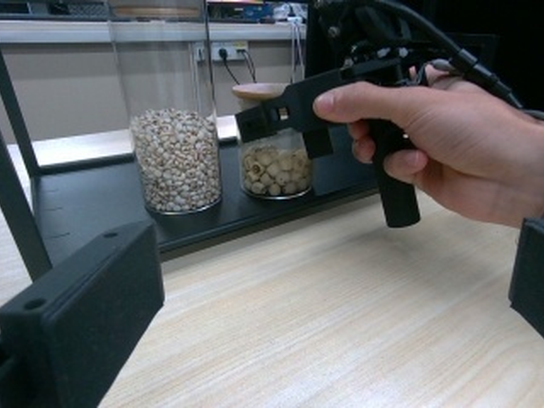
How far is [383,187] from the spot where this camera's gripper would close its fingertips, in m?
0.171

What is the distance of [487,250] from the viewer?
0.905 feet

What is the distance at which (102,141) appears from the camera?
536 millimetres

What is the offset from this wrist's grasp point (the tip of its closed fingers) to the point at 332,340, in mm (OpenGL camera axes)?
(13, -67, -87)

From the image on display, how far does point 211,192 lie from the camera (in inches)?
12.58

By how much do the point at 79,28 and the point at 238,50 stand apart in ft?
2.760

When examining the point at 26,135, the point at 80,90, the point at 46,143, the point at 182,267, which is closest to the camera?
the point at 182,267

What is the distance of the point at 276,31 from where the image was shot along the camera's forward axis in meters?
2.152

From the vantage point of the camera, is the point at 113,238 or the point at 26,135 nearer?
the point at 113,238

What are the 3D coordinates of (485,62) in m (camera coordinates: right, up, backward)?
(0.216, 0.144, -0.353)

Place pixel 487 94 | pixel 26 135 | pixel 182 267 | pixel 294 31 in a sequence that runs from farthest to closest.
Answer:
pixel 294 31
pixel 26 135
pixel 182 267
pixel 487 94

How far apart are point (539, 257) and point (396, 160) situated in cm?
15.8

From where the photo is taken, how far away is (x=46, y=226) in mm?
297

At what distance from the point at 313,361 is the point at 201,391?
0.184 ft

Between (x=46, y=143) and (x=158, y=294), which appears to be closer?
(x=158, y=294)

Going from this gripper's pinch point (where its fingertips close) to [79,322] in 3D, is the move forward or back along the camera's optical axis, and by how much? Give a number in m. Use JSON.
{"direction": "back", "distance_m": 0.048}

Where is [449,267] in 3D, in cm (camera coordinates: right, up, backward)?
(12.9, -4.6, -25.6)

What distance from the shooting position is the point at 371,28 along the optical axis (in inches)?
9.62

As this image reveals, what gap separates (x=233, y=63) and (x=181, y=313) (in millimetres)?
2168

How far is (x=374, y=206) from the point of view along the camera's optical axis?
1.145 feet

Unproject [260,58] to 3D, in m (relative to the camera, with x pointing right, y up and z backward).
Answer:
(-0.061, 0.880, -2.246)

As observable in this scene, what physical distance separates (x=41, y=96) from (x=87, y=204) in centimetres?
165.3

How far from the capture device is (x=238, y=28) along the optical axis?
2070 mm

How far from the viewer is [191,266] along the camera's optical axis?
0.876 ft

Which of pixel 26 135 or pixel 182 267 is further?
pixel 26 135

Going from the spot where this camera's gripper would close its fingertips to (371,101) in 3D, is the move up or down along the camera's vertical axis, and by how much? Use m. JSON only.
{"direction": "up", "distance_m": 0.069}

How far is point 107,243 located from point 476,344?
197 mm
